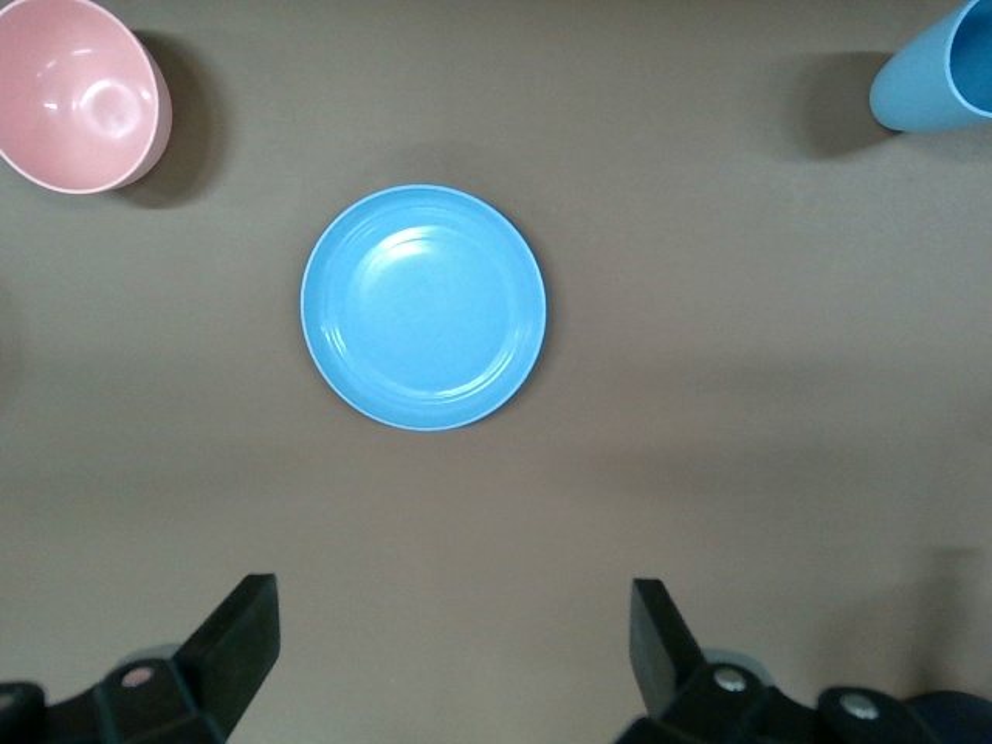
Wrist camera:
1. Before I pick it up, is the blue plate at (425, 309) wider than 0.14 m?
Yes.
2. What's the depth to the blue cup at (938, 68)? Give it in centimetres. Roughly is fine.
The camera is 37 cm from the blue cup at (938, 68).
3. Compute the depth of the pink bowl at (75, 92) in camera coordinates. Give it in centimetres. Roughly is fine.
The camera is 47 cm from the pink bowl at (75, 92).
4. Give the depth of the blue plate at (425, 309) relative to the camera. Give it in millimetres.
Somewhere near 501 mm.
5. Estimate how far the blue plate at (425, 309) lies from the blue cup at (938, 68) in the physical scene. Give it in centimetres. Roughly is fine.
Somewhere around 39 cm.
